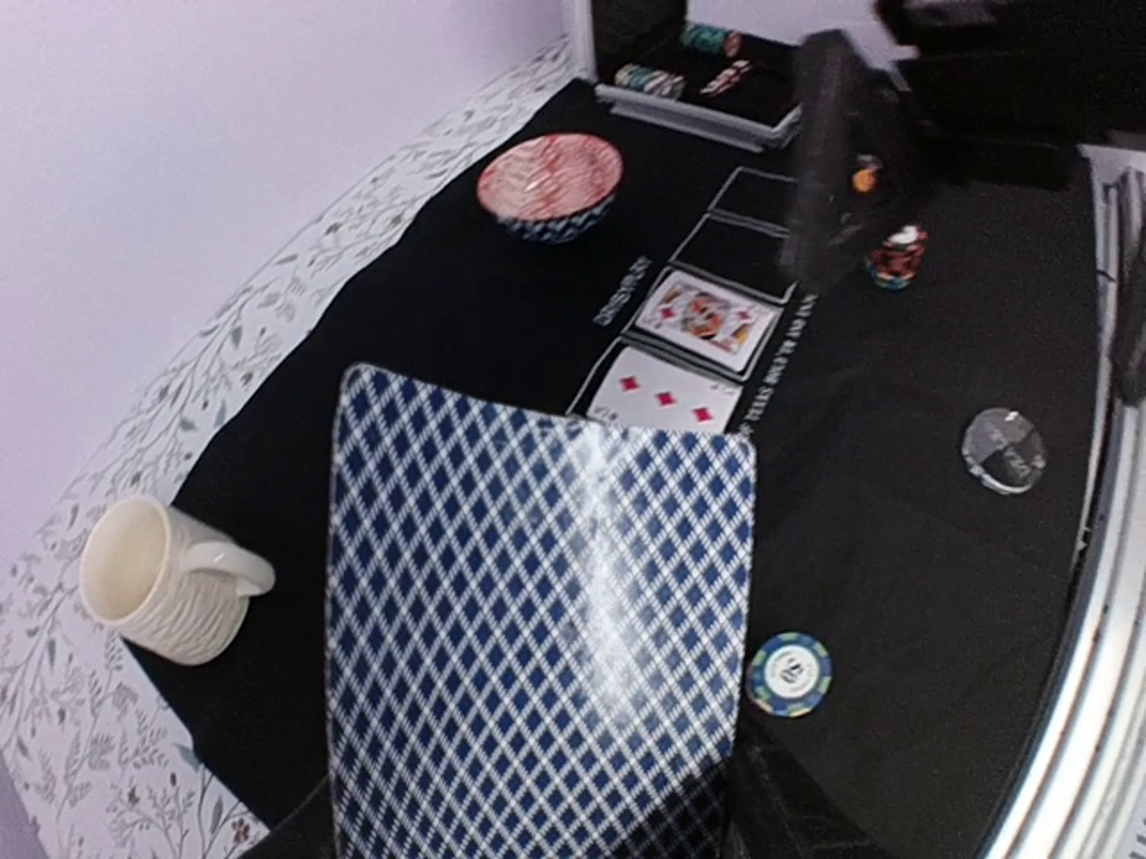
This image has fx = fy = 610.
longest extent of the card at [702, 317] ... 4 in.
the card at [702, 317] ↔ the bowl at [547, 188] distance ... 8 in.
